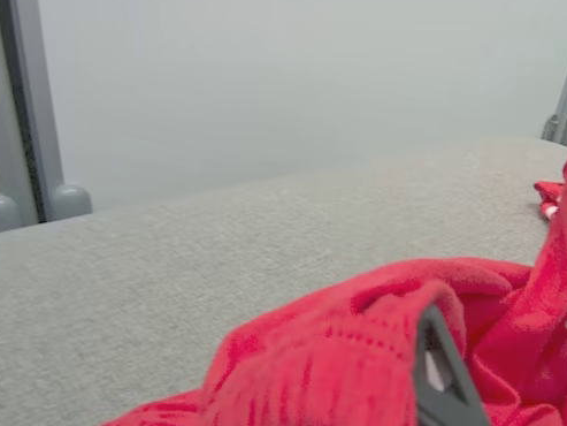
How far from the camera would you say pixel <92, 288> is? Pixel <92, 288> sits about 306 mm away.
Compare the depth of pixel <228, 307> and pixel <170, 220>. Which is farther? Pixel <170, 220> is farther.
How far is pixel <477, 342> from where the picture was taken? 190 mm.
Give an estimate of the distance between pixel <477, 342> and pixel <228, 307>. It comes to 137 mm.
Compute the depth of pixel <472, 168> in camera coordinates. Depth: 503 mm.
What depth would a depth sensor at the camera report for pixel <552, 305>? That's 190 mm.
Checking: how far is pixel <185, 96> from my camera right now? 734 mm, roughly.
